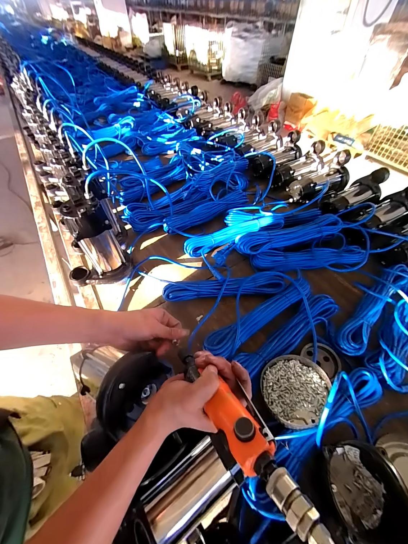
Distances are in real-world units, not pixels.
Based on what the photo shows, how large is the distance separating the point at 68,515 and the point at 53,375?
4.717ft

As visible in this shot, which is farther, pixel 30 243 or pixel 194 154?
pixel 30 243

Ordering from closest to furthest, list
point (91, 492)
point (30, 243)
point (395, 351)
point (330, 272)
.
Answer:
point (91, 492) → point (395, 351) → point (330, 272) → point (30, 243)

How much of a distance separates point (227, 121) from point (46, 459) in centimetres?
164.1

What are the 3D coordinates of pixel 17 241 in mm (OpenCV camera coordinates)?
(-1748, -281, 2031)

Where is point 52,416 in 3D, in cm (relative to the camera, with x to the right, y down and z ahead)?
(-36.3, 34.6, 52.1)

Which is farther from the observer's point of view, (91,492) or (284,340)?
(284,340)

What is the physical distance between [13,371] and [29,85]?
165.5 cm

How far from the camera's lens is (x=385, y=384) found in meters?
0.482

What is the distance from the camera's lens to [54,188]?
3.008ft

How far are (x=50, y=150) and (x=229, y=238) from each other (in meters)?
0.641

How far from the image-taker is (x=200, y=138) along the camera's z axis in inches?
49.96

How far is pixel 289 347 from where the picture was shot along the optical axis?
1.714 feet

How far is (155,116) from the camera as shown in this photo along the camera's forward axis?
147.9cm

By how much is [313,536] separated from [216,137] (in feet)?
4.678

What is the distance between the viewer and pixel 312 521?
0.153 meters

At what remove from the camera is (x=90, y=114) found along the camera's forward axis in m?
1.532

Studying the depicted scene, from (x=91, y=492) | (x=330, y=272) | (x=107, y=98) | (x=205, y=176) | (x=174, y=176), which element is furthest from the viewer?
(x=107, y=98)

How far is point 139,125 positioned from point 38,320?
155.0 centimetres

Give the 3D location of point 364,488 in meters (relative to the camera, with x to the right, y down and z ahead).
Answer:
(0.286, 0.386, 0.387)

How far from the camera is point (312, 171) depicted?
38.79 inches

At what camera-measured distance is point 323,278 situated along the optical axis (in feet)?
2.334
